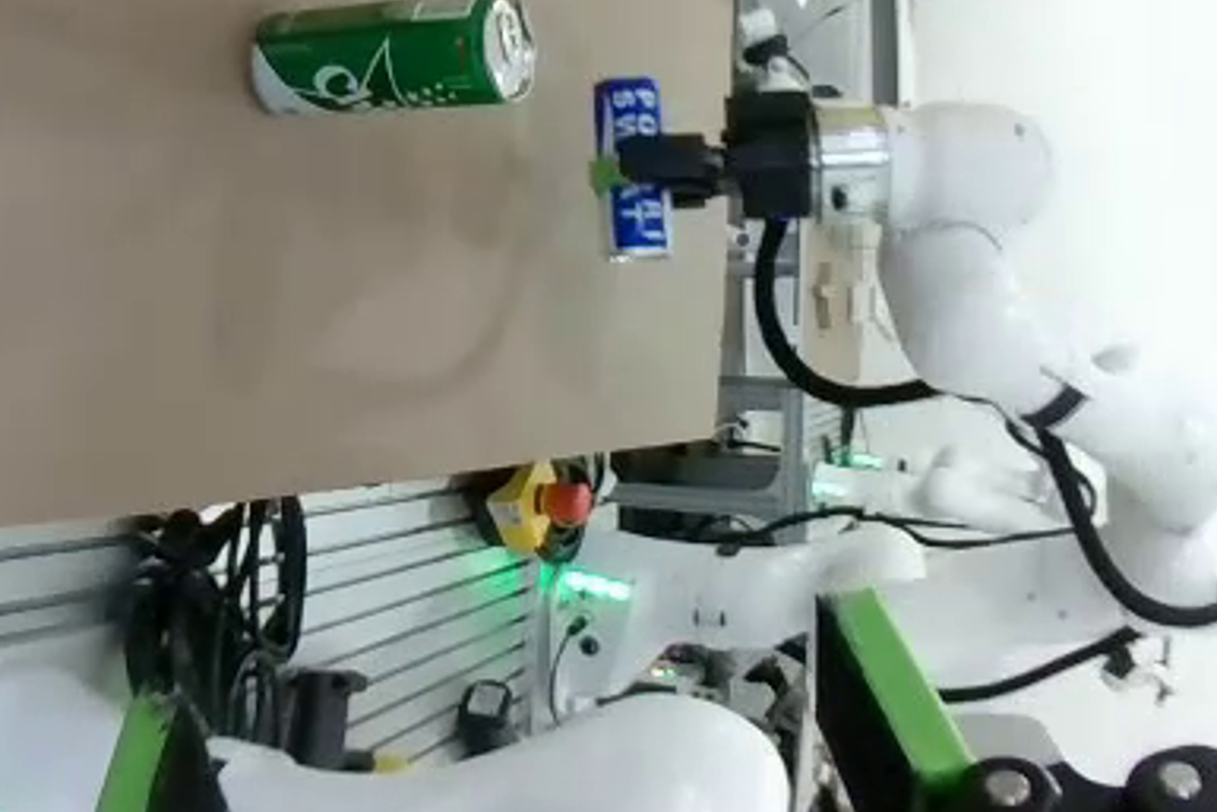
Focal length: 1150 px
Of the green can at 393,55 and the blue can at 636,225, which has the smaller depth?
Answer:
I'd say the green can.
